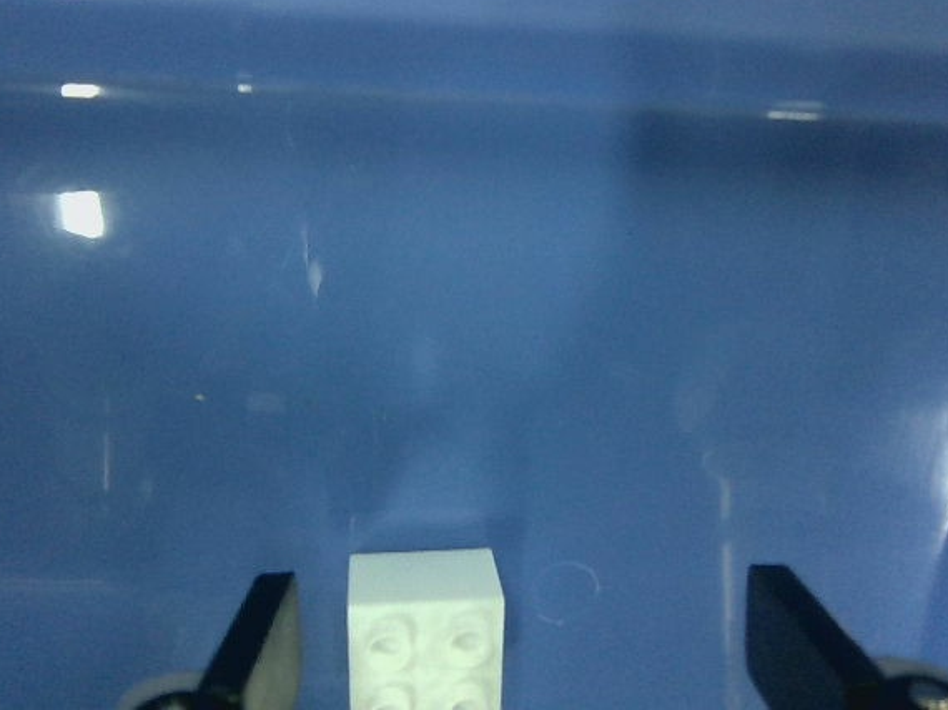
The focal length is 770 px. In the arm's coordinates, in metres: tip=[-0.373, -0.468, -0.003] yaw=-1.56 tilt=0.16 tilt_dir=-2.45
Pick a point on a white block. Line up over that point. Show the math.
White block: pixel (424, 609)
Going straight down, the gripper lands at: (510, 568)
Error right in the image ≈ -0.020 m
Error up in the image ≈ 0.005 m (measured in the arm's xy plane; from this camera angle, the point appears below the landing spot)
Image right, in the arm's axes = (cos(yaw), sin(yaw)) = (cos(-1.56), sin(-1.56)) = (0.011, -1.000)
Image up, in the arm's axes = (-sin(yaw), cos(yaw)) = (1.000, 0.011)
Move = error right × image right + error up × image up = -0.020 × (0.011, -1.000) + 0.005 × (1.000, 0.011) = (0.005, 0.020) m
Goal = tip + move = (-0.373, -0.468) + (0.005, 0.020) = (-0.368, -0.448) m
Distance to move = √(0.005² + 0.020²) = 0.021 m
Lined up before the move (within 0.02 m)? 0.021 ≥ 0.02, so no
